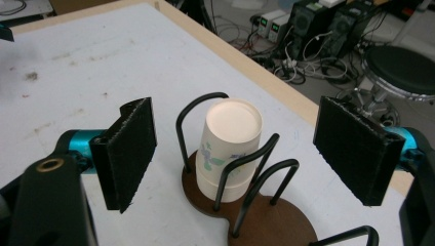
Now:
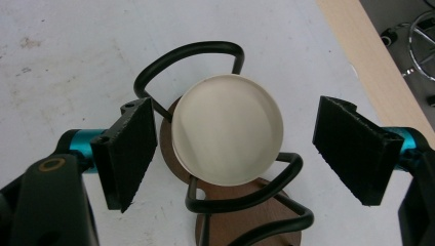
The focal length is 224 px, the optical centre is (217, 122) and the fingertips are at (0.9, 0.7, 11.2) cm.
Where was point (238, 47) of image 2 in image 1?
[224, 94]
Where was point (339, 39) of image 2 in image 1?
[282, 103]
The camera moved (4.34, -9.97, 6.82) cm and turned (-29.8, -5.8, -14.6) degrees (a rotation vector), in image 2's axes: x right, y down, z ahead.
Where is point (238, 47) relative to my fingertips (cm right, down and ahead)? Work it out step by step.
Same point in image 1: (224, 94)
Lens distortion: small
Without the rotation = (224, 94) rotated by (29.8, 5.8, 14.6) degrees = (278, -39)
Disparity in y = -39 - 47 = -86 px
Pixels from centre = -39 - 122 = -161 px
Depth = (focal length * move down - pixels from centre * move ahead) / disparity = (224 * (-9.97) - (-161) * 6.82) / (-86) = (-2233.28 - (-1098.02)) / (-86) = -1135.26 / (-86) = 13.2 cm
Right of the camera = (x - centre x) * depth / focal length = (238 - 217) * 13.2 / 224 = 1.2 cm
Down from the camera = (y - centre y) * depth / focal length = (47 - 122) * 13.2 / 224 = -4.4 cm
From the fingertips = (right, down, depth) - fingertips = (1.2, -4.4, 13.2) - (0.9, 0.7, 11.2) = (0.3, -5.1, 2.0) cm
Is that point where the fingertips would close? no
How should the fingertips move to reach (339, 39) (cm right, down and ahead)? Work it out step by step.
Same point in image 1: (282, 103)
Lens distortion: small
Without the rotation = (282, 103) rotated by (29.8, 5.8, 14.6) degrees = (343, -8)
Disparity in y = -8 - 39 = -47 px
Pixels from centre = -8 - 122 = -130 px
Depth = (focal length * move down - pixels from centre * move ahead) / disparity = (224 * (-9.97) - (-130) * 6.82) / (-47) = (-2233.28 - (-886.6)) / (-47) = -1346.68 / (-47) = 28.7 cm
Right of the camera: about 15.8 cm
Down from the camera: about -10.8 cm
From the fingertips = (right, down, depth) - fingertips = (15.8, -10.8, 28.7) - (0.9, 0.7, 11.2) = (14.9, -11.5, 17.5) cm
Is that point where the fingertips would close? no
